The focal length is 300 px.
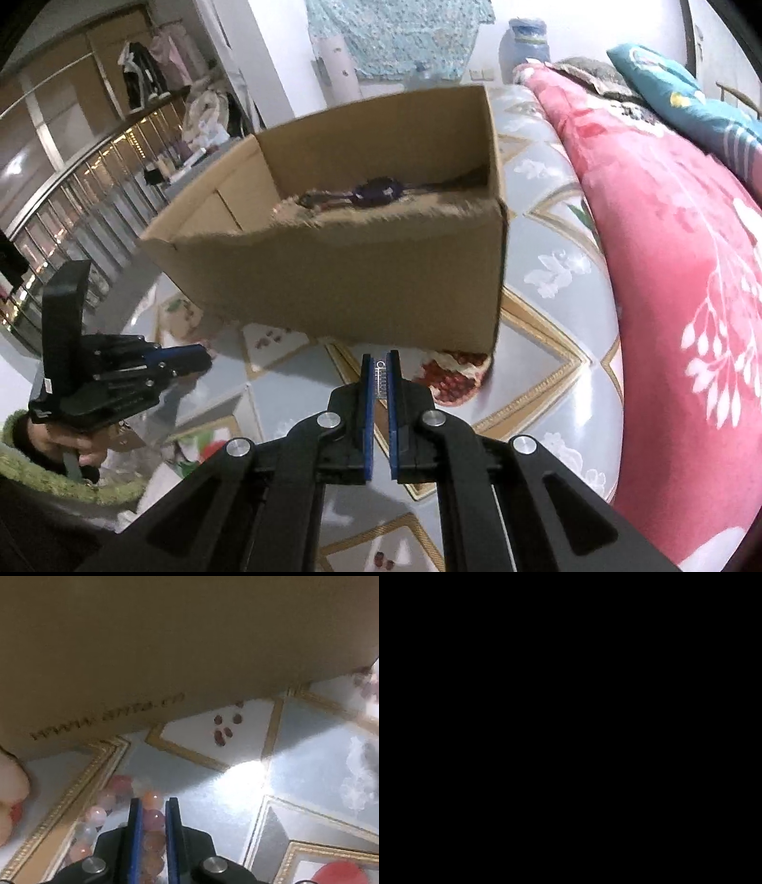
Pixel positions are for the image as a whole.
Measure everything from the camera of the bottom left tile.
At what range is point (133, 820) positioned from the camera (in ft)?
0.334

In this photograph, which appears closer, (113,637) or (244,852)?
(113,637)

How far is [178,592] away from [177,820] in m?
0.077

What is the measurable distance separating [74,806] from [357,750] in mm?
177

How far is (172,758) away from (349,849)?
113 mm

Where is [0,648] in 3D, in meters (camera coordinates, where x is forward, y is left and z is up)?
(0.080, 0.060, 0.027)

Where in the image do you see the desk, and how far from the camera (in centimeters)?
(299, 775), 16.3 centimeters

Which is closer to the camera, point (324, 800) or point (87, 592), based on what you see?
point (87, 592)

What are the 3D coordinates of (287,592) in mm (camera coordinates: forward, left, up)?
(115, -43, 58)

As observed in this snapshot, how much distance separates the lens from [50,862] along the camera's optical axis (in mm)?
113

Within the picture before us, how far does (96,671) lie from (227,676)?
70mm

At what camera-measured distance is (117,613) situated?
3.59 inches

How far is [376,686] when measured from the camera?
0.229 meters

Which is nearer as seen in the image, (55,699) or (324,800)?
(55,699)

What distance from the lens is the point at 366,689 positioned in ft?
0.733

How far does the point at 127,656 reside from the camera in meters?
0.110

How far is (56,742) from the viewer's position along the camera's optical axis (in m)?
0.136

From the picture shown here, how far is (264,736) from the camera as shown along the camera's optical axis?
0.570ft
